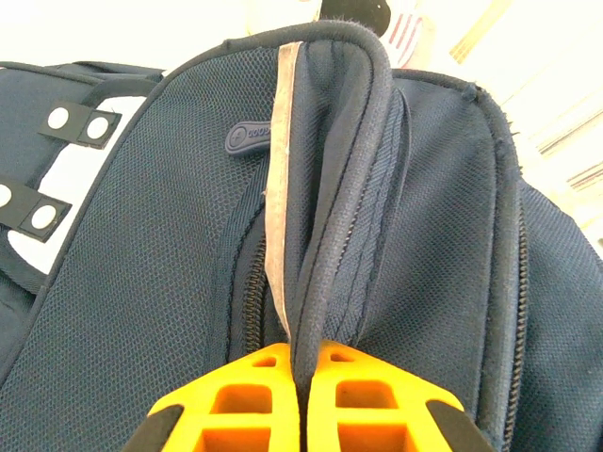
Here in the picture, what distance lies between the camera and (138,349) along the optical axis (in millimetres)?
117

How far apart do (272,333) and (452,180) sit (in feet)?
0.223

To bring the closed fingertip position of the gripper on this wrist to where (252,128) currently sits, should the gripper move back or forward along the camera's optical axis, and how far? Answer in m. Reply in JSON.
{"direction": "forward", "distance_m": 0.025}

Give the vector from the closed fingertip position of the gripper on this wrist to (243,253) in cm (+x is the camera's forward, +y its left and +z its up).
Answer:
(1.6, 1.8, 2.6)

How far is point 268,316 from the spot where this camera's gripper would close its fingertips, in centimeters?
1.6

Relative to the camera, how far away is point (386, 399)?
69 mm

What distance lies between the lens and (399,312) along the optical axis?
0.104m

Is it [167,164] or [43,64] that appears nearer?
[167,164]

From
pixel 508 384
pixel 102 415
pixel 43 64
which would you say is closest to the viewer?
pixel 508 384

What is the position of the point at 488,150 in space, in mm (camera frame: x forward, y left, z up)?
(105, -54, 22)

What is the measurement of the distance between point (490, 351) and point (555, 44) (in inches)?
25.23

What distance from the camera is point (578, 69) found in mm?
534

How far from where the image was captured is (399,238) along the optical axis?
0.361ft

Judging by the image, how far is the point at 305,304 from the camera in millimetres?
77

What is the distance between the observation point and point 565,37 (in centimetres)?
53.0

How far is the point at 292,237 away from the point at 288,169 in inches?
0.71

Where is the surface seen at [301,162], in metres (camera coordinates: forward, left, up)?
(0.097, -0.001, 0.017)

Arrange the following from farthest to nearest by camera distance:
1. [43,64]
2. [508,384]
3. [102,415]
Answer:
[43,64] > [102,415] > [508,384]

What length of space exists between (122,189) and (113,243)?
20mm

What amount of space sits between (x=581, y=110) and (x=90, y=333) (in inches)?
27.24

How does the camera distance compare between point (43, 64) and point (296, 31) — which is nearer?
point (296, 31)

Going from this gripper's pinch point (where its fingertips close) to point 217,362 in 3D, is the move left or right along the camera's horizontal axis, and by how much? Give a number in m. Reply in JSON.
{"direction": "left", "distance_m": 0.025}

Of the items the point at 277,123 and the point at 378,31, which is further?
the point at 378,31

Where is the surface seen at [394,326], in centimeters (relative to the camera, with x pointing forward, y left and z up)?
(10.2, -2.7, -2.8)

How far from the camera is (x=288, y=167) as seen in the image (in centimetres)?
9.7

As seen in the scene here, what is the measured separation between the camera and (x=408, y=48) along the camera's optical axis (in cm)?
46.9

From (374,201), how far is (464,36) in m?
0.682
